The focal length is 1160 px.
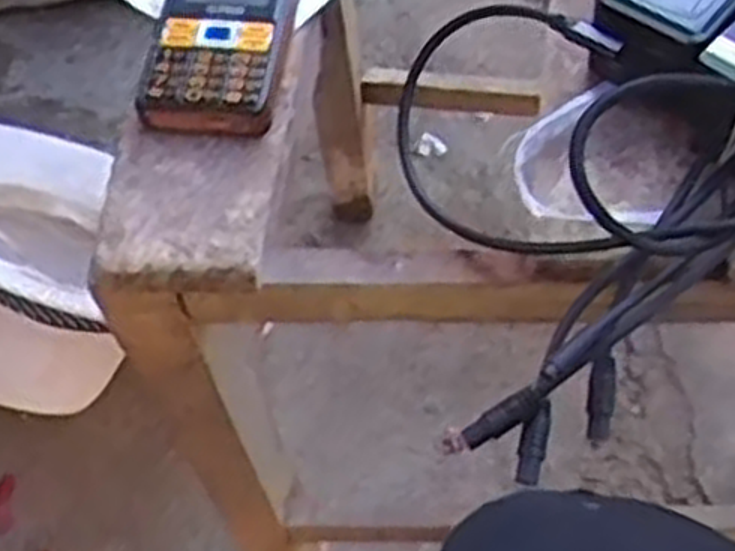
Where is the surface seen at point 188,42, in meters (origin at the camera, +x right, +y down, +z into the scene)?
(-0.077, -0.101, 0.504)

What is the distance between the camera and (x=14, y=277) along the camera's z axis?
760 mm

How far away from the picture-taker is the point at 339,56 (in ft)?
2.76

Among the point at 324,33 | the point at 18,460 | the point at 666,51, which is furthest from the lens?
the point at 18,460

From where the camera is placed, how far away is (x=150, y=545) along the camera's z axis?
88.1 centimetres

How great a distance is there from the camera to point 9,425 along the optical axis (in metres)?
0.92

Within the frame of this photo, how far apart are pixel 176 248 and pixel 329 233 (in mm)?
519

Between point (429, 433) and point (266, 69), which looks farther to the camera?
point (429, 433)

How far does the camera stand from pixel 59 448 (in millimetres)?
897

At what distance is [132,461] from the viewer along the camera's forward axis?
879mm

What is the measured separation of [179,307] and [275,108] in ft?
0.31

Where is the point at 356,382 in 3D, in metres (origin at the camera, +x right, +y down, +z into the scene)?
(-0.008, 0.084, 0.912)

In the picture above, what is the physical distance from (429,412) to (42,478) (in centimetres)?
29.7

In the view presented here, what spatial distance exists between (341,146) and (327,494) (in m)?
0.27

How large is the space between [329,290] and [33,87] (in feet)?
2.41

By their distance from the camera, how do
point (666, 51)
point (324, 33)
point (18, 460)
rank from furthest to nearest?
point (18, 460) > point (324, 33) > point (666, 51)

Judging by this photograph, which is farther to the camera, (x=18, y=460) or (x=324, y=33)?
(x=18, y=460)

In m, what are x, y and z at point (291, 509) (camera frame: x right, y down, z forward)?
(-0.045, 0.139, 0.696)

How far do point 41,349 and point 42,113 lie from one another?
33.2cm

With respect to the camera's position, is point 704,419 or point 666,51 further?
point 704,419

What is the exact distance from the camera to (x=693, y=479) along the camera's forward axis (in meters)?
0.84

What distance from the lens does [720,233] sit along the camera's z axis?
424 millimetres

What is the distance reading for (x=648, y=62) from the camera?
47.4cm
